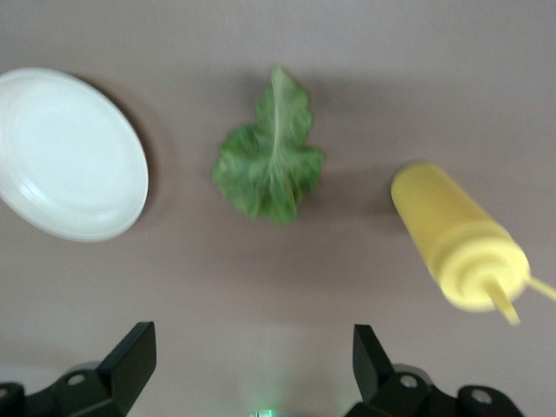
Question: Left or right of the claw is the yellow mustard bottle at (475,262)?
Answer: Right.

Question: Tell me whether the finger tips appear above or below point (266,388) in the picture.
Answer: Above.

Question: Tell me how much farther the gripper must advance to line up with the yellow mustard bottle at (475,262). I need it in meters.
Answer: 0.071 m.

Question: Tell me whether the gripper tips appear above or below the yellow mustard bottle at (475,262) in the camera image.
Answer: Below.

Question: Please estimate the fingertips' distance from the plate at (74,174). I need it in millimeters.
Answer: 357 mm.

